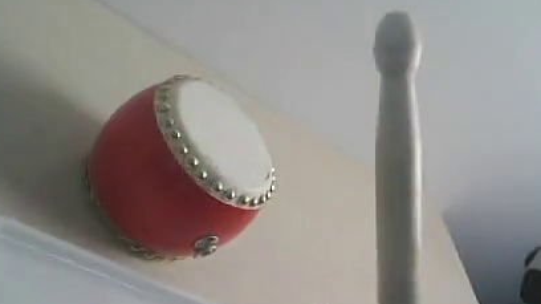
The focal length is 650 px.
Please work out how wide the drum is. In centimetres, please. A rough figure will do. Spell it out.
Fourteen centimetres.
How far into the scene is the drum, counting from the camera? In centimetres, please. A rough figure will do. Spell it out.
Forty-seven centimetres.
